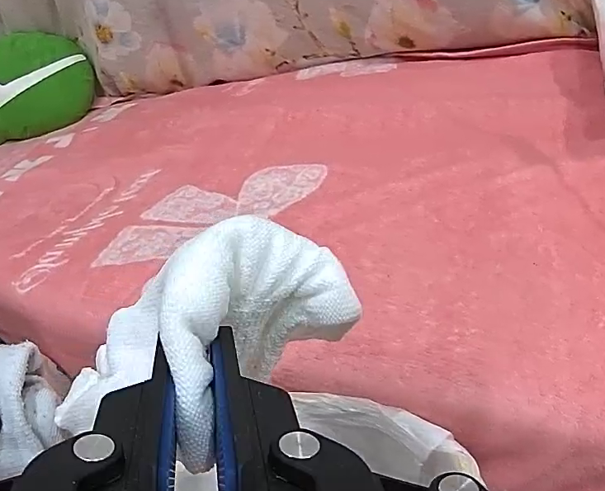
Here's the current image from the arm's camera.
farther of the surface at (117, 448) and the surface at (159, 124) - The surface at (159, 124).
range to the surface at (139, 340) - 12 cm.
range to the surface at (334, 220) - 54 cm.
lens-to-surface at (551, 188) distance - 48 cm.
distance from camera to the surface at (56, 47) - 114 cm.
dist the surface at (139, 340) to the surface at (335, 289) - 5 cm.
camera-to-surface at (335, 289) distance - 14 cm.
